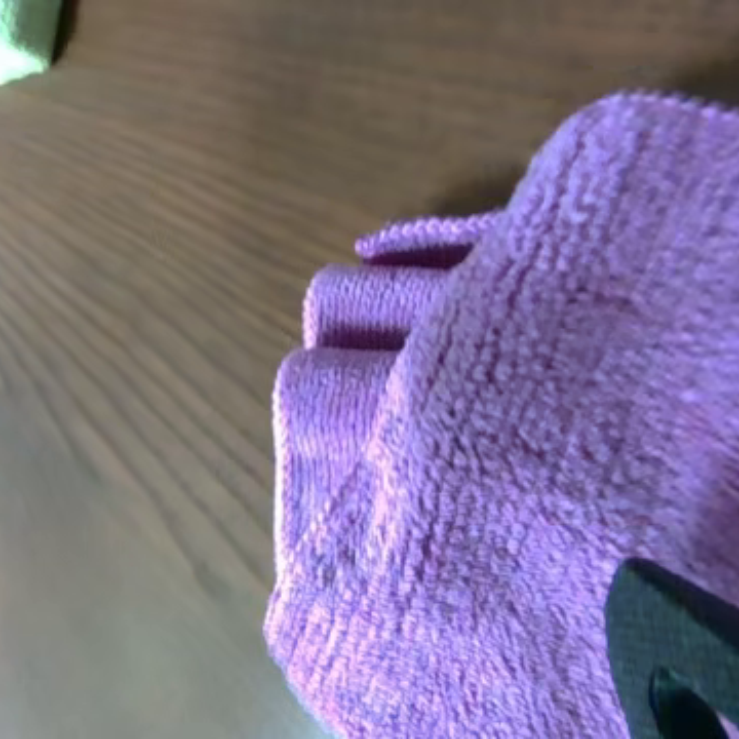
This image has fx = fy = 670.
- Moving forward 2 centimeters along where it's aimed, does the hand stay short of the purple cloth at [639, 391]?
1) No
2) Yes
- 2
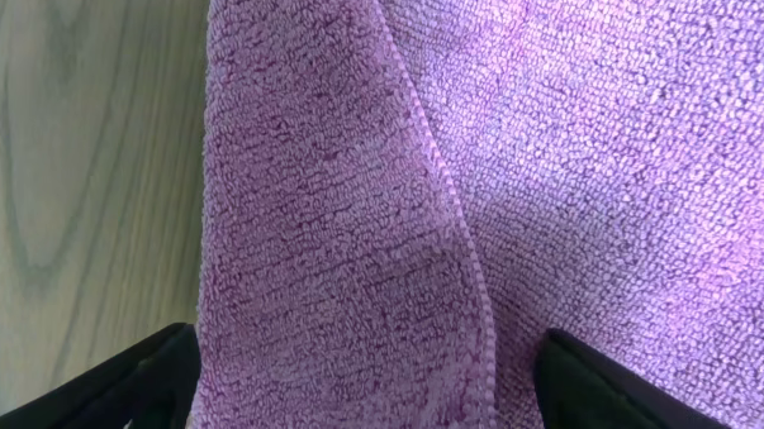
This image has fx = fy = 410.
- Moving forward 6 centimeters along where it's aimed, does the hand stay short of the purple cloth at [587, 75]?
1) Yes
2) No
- 2
